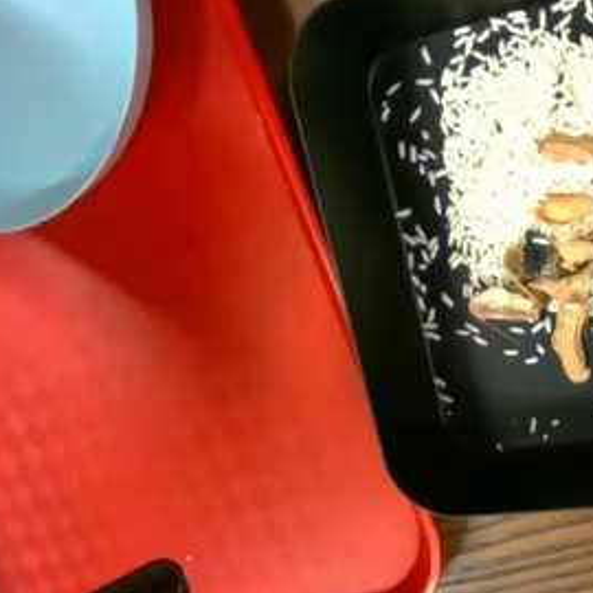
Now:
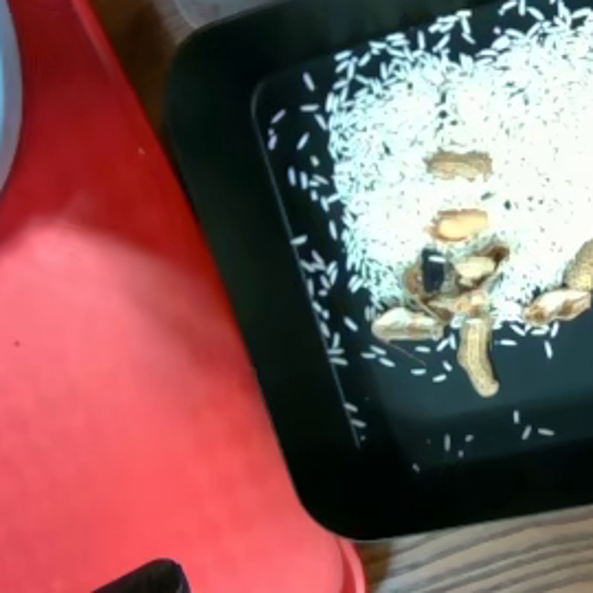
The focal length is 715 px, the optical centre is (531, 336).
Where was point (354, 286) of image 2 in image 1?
[454, 262]
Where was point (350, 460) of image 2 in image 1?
[435, 435]
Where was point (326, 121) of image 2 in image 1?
[439, 96]
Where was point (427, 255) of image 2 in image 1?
[530, 237]
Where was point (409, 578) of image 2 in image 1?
[482, 556]
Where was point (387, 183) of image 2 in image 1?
[496, 161]
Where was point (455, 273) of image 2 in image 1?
[558, 256]
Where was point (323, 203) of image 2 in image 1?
[431, 177]
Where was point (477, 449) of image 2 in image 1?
[563, 433]
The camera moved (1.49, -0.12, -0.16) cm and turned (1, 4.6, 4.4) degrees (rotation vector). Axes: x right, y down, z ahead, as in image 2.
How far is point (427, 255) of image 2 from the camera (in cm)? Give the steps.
Match in image 1: (530, 237)
Lens distortion: small
With the camera's turn undone = (530, 237) rotated by (-1, -4.6, -4.4) degrees = (465, 252)
Shift in x = 465 - 427 = 38 px
Pixels from centre = 465 - 531 = -66 px
Depth = (focal length * move right - pixels from centre * move ahead) / shift = (715 * 1.49 - (-66) * (-0.16)) / 38 = (1065.35 - 10.56) / 38 = 1054.79 / 38 = 27.8 cm
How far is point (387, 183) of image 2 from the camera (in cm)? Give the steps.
Match in image 1: (496, 161)
Lens distortion: small
With the camera's turn undone = (496, 161) rotated by (-1, -4.6, -4.4) degrees = (425, 178)
Shift in x = 425 - 387 = 38 px
Pixels from centre = 425 - 531 = -106 px
Depth = (focal length * move right - pixels from centre * move ahead) / shift = (715 * 1.49 - (-106) * (-0.16)) / 38 = (1065.35 - 16.96) / 38 = 1048.39 / 38 = 27.6 cm
